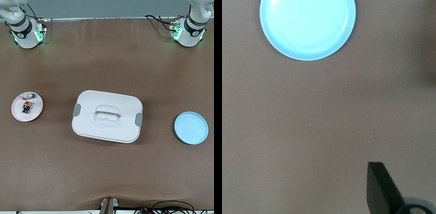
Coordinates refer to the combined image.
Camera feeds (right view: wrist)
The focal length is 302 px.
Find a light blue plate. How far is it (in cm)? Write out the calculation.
Position in the image: (307, 12)
Edges: (259, 12), (355, 12)
Size in the image = 355 − 259 = 96 px
Physical size ≈ 18.7 cm
Distance from the camera = focal length × physical size ÷ size in the image = 302 × 18.7 ÷ 96 = 58.8 cm
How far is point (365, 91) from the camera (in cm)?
62.9
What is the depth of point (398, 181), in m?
0.663
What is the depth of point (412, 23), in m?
0.600
